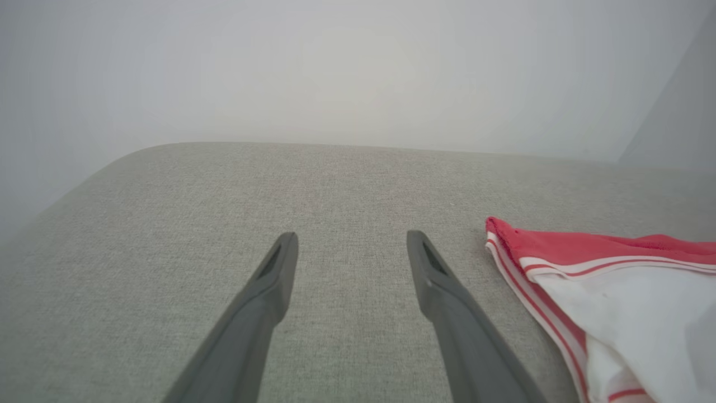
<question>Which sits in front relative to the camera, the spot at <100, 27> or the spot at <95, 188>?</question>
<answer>the spot at <95, 188></answer>
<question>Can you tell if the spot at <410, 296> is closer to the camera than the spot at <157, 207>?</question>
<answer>yep</answer>
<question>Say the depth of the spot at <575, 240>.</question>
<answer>22.1 cm</answer>
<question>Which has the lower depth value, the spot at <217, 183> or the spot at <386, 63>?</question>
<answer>the spot at <217, 183></answer>
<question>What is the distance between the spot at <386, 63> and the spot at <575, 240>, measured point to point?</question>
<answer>41.9 cm</answer>
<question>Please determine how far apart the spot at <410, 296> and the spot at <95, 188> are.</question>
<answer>38.4 cm</answer>
